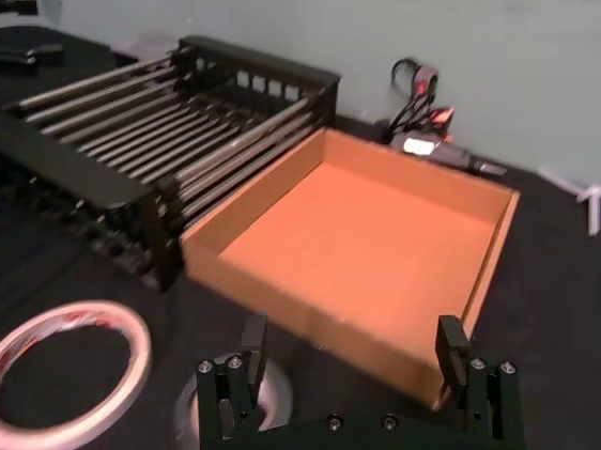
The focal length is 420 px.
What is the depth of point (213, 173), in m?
0.318
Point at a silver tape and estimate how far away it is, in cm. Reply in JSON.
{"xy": [276, 397], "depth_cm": 23.9}
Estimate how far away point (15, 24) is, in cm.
84.2
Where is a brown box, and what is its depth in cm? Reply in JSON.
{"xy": [357, 249], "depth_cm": 35.0}
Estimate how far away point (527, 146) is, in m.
0.460
